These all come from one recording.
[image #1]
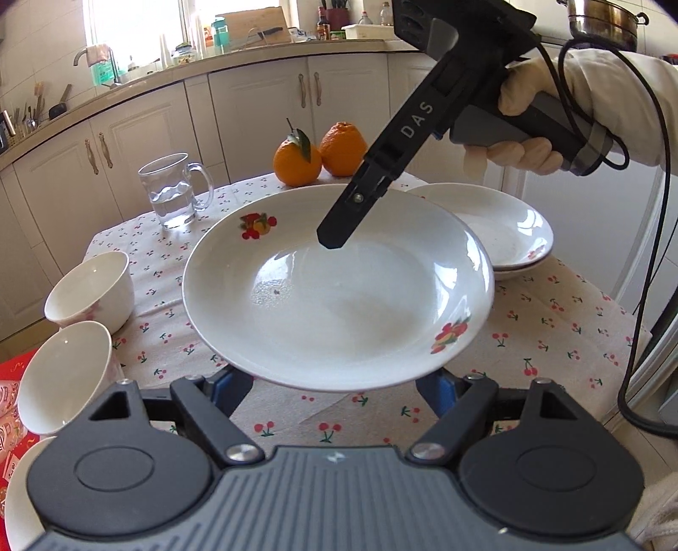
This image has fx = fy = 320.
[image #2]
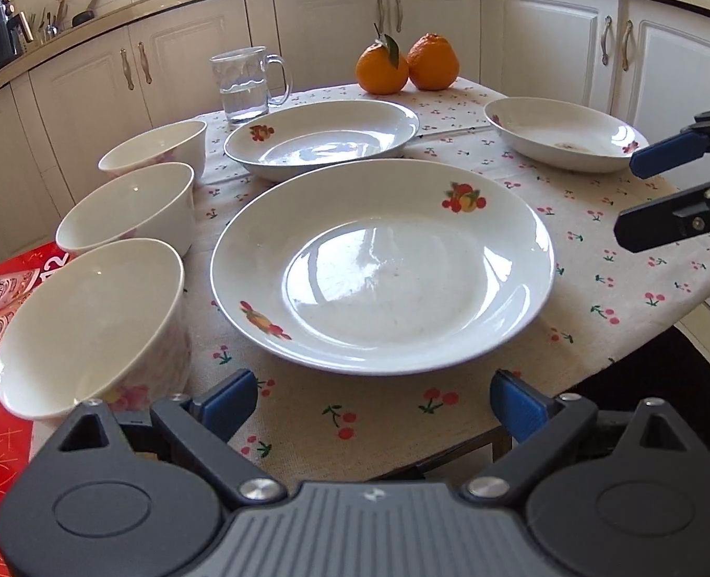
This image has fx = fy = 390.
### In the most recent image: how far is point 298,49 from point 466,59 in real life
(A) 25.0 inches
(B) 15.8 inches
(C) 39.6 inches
A

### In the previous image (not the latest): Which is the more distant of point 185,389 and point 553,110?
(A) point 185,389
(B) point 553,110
B

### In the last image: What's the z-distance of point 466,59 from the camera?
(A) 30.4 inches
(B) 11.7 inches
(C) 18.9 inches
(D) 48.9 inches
D

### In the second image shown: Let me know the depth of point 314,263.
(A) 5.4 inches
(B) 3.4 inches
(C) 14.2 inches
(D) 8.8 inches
D

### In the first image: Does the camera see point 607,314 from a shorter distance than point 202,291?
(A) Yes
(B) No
B

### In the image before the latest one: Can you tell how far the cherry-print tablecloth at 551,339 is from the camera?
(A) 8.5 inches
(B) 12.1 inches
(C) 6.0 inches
A

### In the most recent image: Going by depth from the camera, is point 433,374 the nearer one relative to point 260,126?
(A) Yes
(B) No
A

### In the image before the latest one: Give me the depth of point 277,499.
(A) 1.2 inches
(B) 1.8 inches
B

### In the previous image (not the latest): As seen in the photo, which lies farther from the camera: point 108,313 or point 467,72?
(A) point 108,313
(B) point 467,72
A

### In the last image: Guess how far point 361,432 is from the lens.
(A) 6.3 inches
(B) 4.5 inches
A

